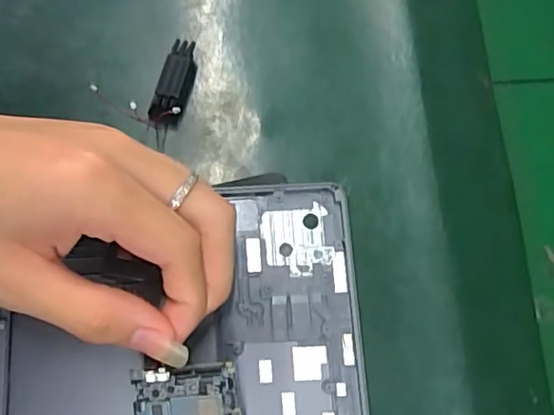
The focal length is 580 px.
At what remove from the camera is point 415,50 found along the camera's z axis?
31.3 cm

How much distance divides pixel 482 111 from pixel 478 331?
0.365 feet

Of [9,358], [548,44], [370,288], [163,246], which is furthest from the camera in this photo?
[548,44]

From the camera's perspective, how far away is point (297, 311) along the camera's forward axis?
265mm

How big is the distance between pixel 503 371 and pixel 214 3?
0.786 feet

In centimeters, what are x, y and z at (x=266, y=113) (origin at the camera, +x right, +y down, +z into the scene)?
(-0.6, -5.0, 30.2)

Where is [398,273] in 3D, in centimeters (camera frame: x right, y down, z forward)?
(5.9, 3.2, 29.1)

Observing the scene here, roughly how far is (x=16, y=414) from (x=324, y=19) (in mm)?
247

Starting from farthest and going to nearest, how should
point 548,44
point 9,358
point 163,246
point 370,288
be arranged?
point 548,44, point 370,288, point 9,358, point 163,246

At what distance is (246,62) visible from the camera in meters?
0.308

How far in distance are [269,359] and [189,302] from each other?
0.064 meters

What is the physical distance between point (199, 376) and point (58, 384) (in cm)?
7.7

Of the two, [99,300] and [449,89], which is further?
[449,89]

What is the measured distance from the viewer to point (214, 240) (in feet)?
0.722

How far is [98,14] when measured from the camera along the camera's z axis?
30.6 centimetres

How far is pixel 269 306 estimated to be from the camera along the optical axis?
26.4 centimetres

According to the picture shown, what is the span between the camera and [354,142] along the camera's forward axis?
0.979ft

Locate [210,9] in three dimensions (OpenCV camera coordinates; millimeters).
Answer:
(-37, -111, 312)

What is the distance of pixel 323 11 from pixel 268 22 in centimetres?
3.1

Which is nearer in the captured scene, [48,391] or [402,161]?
[48,391]

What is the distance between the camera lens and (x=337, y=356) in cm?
26.4

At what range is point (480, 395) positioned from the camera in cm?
28.6

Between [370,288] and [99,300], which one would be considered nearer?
[99,300]
